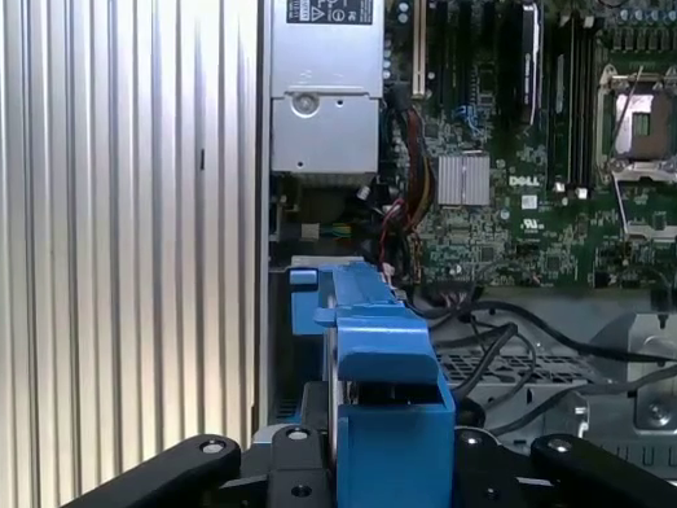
Relative to the camera, the blue carrier at (381,408) sits at a depth of 4.1 inches.
The distance between the lens and pixel (431,143) is 17.3 inches.
The distance from the camera to pixel (80,355) is 18.0 inches.
Of pixel (491,454) and pixel (444,33), the one farther from the camera is pixel (444,33).
